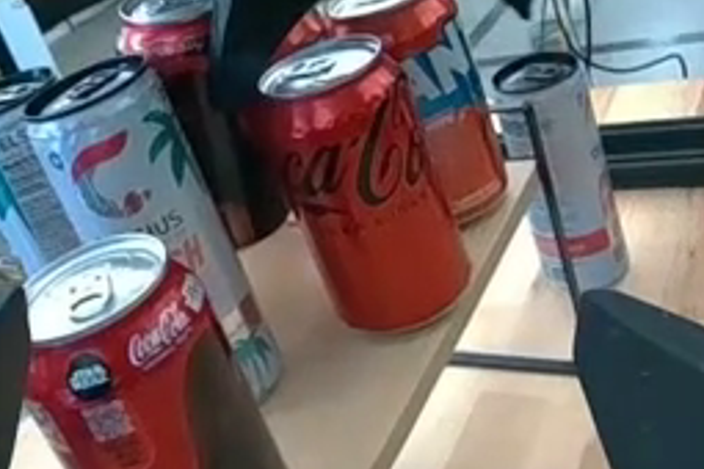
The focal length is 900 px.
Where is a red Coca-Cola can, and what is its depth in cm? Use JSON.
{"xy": [340, 133], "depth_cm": 35.4}
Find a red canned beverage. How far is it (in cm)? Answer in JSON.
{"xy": [144, 409], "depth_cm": 25.5}
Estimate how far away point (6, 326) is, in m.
0.097
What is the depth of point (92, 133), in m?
0.337
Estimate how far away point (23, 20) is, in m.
2.678
